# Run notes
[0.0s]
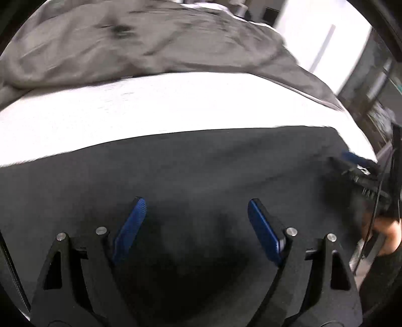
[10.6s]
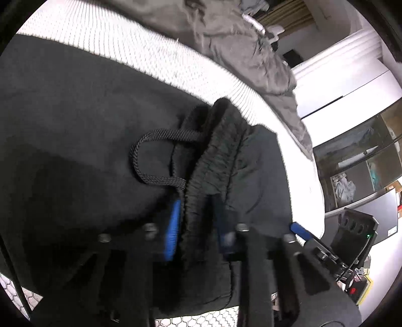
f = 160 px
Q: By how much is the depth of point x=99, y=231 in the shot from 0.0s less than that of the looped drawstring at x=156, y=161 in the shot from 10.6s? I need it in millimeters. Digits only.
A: 89
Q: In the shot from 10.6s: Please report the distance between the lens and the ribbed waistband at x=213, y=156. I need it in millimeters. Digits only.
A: 159
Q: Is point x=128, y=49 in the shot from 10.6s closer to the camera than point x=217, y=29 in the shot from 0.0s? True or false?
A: True.
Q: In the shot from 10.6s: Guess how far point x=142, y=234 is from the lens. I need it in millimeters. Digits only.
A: 69
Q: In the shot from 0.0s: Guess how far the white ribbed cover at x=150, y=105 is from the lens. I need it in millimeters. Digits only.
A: 255
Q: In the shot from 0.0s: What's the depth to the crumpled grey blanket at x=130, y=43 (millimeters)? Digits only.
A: 267
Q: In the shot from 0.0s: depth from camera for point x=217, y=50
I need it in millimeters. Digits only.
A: 363
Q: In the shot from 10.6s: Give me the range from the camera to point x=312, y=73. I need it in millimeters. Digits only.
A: 1608
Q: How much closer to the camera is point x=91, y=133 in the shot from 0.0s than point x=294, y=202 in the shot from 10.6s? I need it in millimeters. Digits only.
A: 152
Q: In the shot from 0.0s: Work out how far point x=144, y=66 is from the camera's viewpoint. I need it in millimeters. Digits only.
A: 291
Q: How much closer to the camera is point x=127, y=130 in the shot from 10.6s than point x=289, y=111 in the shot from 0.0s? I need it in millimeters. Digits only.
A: 186
